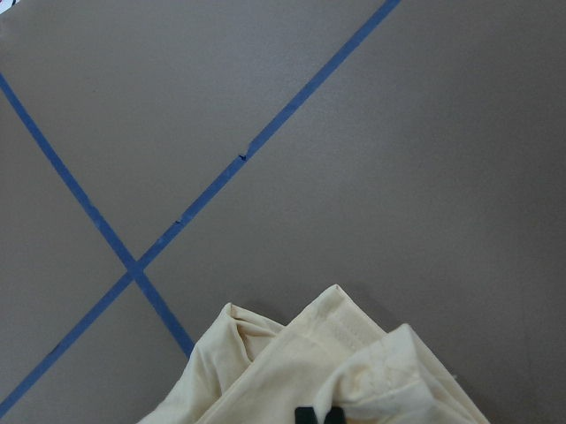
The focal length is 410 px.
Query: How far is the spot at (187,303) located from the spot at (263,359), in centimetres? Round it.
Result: 8
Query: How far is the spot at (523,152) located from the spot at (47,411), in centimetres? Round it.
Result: 40
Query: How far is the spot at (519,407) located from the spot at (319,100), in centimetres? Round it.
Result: 24
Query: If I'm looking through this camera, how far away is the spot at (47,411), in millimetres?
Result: 322
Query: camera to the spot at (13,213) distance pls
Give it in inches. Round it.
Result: 16
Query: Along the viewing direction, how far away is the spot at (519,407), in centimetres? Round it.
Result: 22
